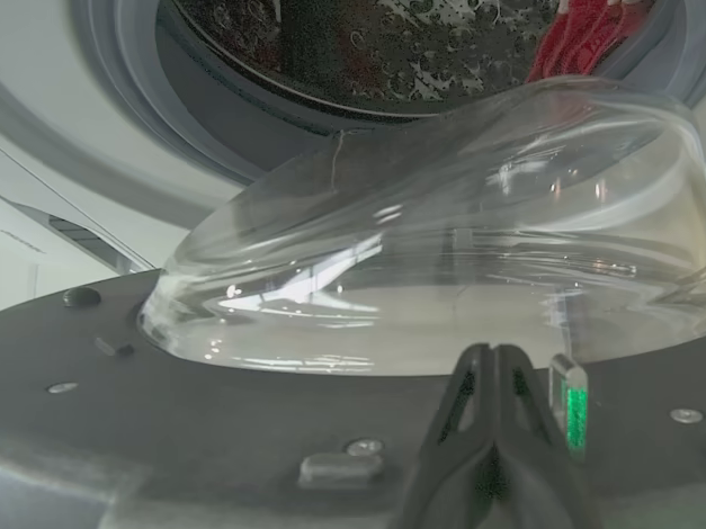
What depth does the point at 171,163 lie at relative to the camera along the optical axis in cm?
35.3

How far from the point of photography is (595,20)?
33.5cm

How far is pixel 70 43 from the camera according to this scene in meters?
0.269

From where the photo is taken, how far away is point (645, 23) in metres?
0.308

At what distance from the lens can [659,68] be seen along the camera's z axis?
0.280 meters

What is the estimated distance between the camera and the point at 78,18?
0.258 meters

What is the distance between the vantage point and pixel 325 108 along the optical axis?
447 millimetres

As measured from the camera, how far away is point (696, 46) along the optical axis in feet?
0.780

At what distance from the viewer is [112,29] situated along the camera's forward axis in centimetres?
26.4
